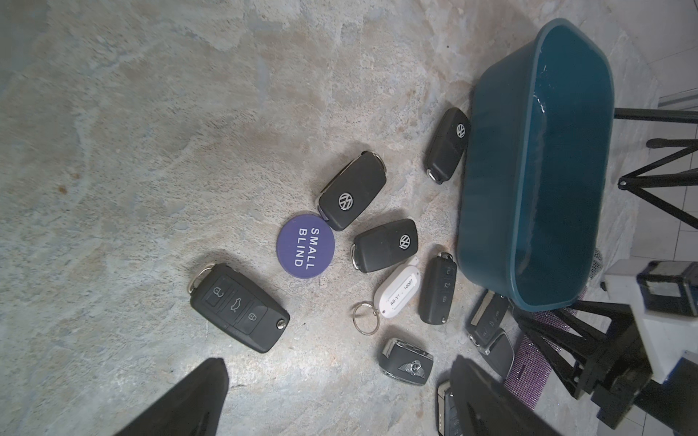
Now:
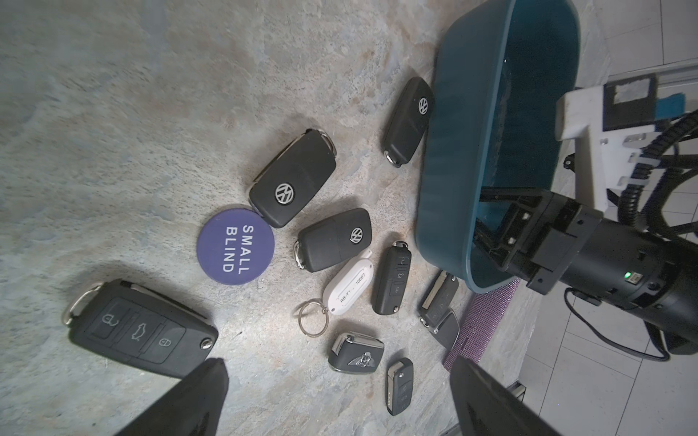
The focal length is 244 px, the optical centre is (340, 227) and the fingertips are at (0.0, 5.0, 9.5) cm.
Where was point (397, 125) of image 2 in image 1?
[438, 147]
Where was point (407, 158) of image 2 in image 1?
[448, 175]
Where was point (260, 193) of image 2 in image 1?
[327, 200]
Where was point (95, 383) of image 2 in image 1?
[197, 349]
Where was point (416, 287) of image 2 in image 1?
[463, 303]
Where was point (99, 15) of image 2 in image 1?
[231, 80]
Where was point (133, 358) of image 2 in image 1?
[230, 326]
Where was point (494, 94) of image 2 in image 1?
[528, 122]
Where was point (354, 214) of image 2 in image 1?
[402, 223]
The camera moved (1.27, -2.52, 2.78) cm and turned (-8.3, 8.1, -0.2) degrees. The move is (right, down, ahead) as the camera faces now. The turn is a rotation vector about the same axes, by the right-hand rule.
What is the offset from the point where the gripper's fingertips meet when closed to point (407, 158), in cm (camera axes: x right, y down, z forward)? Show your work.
Same point in image 1: (448, 175)
Lens distortion: small
Without the rotation = (448, 175) rotated by (8.3, -8.1, 0.2) degrees = (413, 141)
Parallax in y = 141 - 158 = -17 px
Pixels from centre = 141 - 227 = -86 px
Depth = (focal length · move down - pixels from centre · move ahead) / parallax = (244 · (-2.52) - (-86) · 2.78) / (-17) = (-614.88 - (-239.08)) / (-17) = -375.8 / (-17) = 22.1 cm
Right of the camera ≈ 6.1 cm
Down from the camera ≈ -5.9 cm
From the fingertips = (right, down, depth) - fingertips = (6.1, -5.9, 22.1) - (0.0, 5.0, 9.5) = (6.1, -10.9, 12.6) cm
If I closed now, would that point be between the fingertips? no
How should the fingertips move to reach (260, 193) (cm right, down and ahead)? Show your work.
Same point in image 1: (327, 200)
Lens distortion: small
Without the rotation = (327, 200) rotated by (8.3, -8.1, 0.2) degrees = (291, 162)
Parallax in x = 291 - 260 = 31 px
Pixels from centre = 291 - 340 = -49 px
Depth = (focal length · move right - pixels from centre · move ahead) / parallax = (244 · 1.27 - (-49) · 2.78) / 31 = (309.88 - (-136.22)) / 31 = 446.1 / 31 = 14.4 cm
Right of the camera = (x - centre x) · depth / focal length = (260 - 340) · 14.4 / 244 = -4.7 cm
Down from the camera = (y - centre y) · depth / focal length = (193 - 227) · 14.4 / 244 = -2.0 cm
From the fingertips = (right, down, depth) - fingertips = (-4.7, -2.0, 14.4) - (0.0, 5.0, 9.5) = (-4.7, -7.0, 4.9) cm
If I closed now, would that point be between the fingertips? no
